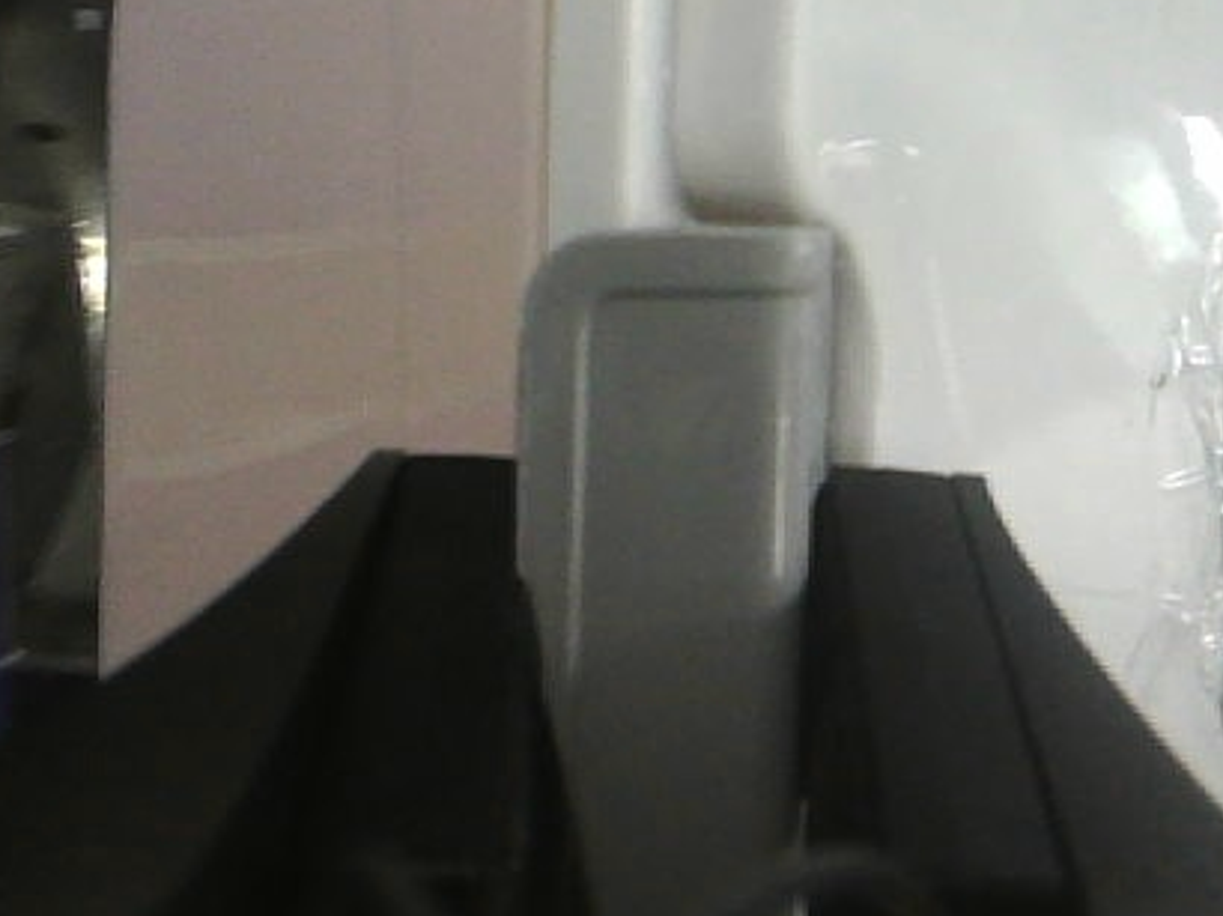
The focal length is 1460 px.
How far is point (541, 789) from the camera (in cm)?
8.7
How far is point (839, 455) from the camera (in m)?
0.14
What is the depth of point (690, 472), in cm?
9.8
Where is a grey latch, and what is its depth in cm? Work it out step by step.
Pixel: (675, 350)
Edges: (533, 596), (799, 603)
Apparent size = √((799 − 533)² + (603 − 596)²) = 266 px
Actual size ≈ 1.8 cm
Distance from the camera = focal length × actual size / apparent size = 1460 × 1.8 / 266 = 9.9 cm
